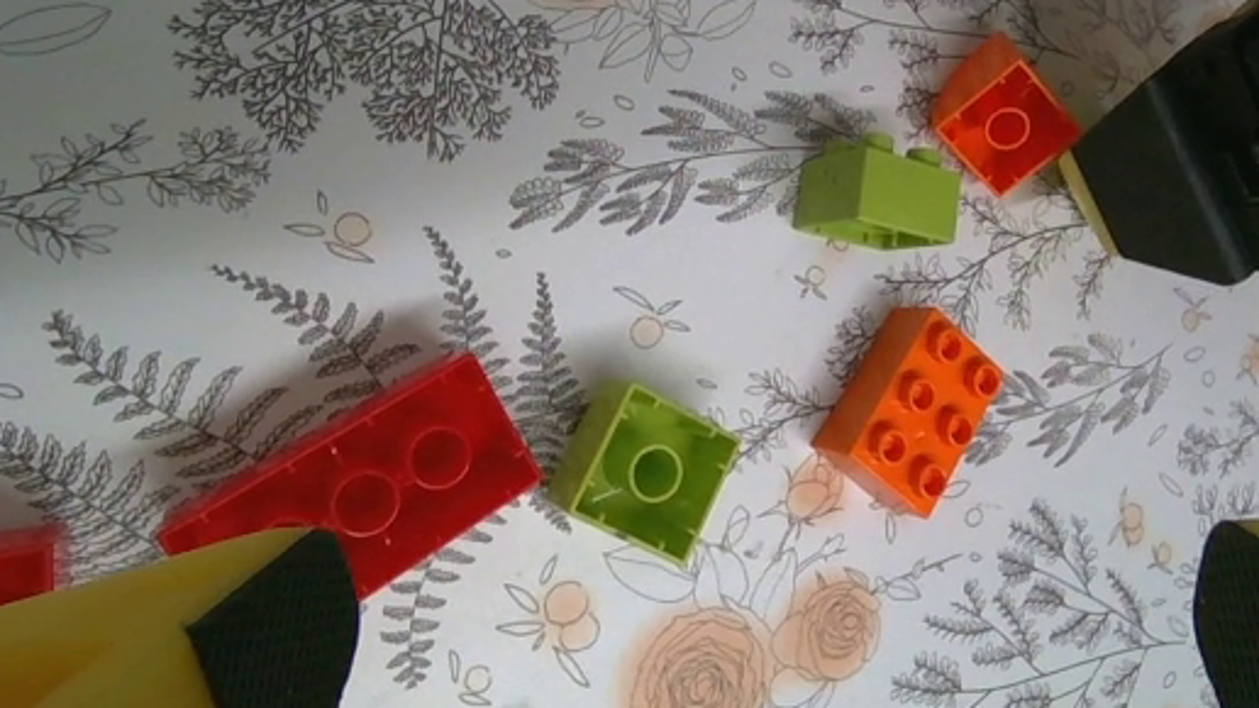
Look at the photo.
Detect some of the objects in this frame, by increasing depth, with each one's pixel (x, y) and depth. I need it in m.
red toy brick: [408, 469]; 0.190 m
green toy brick: [640, 467]; 0.219 m
green toy brick: [864, 194]; 0.237 m
orange toy brick: [901, 428]; 0.250 m
orange toy brick: [994, 113]; 0.276 m

